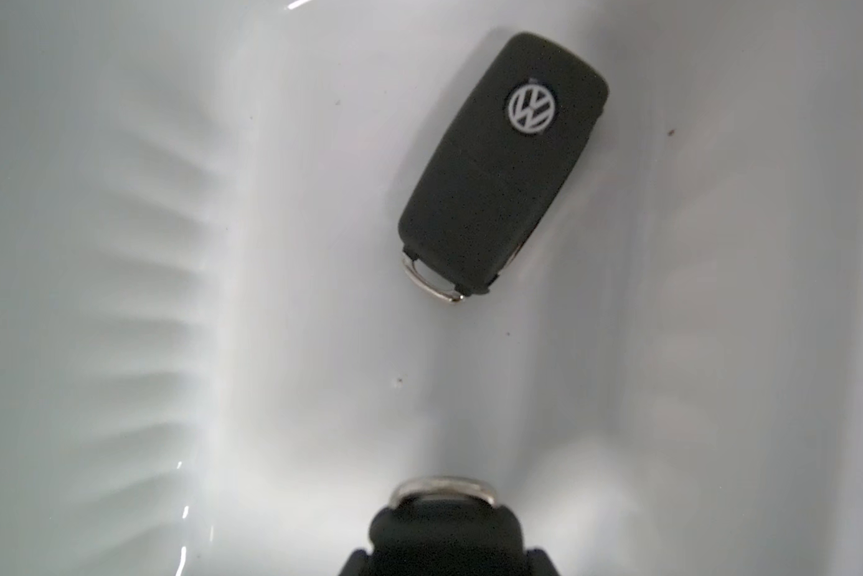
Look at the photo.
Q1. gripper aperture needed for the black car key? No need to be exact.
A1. about 3 centimetres

